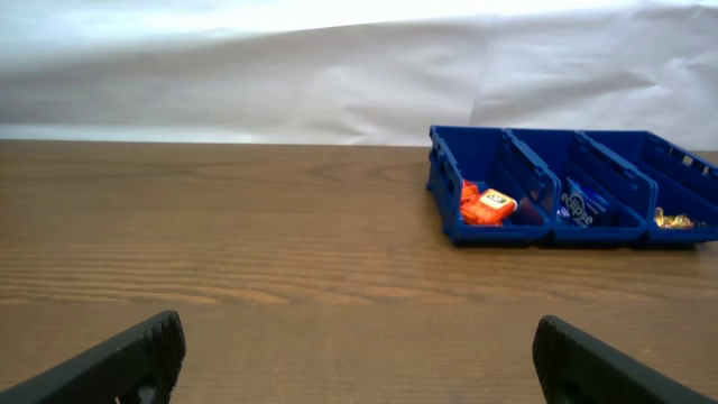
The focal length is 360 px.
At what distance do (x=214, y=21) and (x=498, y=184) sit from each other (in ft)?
1.49

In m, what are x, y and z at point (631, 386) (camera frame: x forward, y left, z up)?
(0.062, -0.048, -0.032)

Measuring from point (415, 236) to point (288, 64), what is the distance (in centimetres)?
32.9

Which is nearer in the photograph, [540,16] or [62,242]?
[62,242]

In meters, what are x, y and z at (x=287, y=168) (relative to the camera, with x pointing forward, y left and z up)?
(0.543, 0.094, 0.051)

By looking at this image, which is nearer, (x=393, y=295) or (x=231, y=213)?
(x=393, y=295)

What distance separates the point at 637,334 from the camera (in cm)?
30.1

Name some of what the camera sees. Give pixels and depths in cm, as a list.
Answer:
- creased white backdrop [336,67]: 55.3 cm

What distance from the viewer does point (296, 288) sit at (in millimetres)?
338

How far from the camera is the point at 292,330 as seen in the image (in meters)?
0.30

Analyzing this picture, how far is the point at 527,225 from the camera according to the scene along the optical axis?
0.40 m

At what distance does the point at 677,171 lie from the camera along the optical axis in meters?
0.43

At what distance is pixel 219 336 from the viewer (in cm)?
29.2

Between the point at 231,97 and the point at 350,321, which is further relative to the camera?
the point at 231,97

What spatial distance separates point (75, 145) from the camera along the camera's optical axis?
596mm

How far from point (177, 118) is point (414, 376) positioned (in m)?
0.54

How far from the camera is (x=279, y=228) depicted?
0.42 metres

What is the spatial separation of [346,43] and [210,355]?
44.6 centimetres
